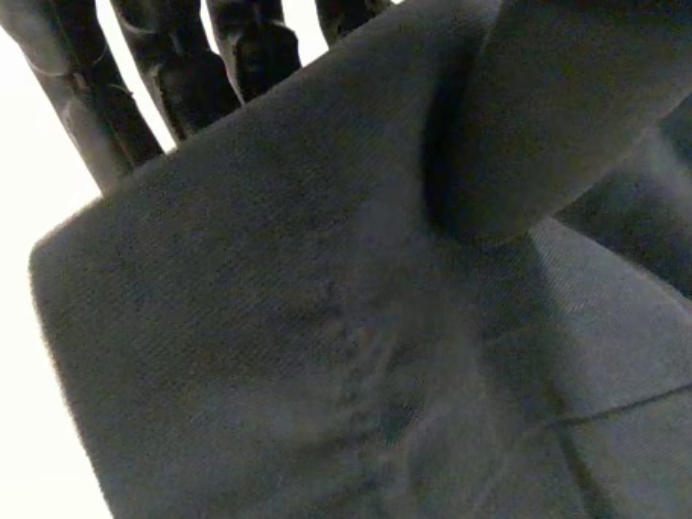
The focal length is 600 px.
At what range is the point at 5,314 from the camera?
1.928 feet

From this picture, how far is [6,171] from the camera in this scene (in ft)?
1.925

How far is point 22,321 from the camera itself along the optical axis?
0.594 meters

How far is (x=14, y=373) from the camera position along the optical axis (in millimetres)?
592

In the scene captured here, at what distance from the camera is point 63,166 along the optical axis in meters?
0.615

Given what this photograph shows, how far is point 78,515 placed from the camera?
41.0 centimetres

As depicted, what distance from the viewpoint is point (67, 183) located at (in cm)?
61.7

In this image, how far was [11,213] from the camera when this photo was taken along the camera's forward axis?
59.0cm

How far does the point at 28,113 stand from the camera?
59.7 cm
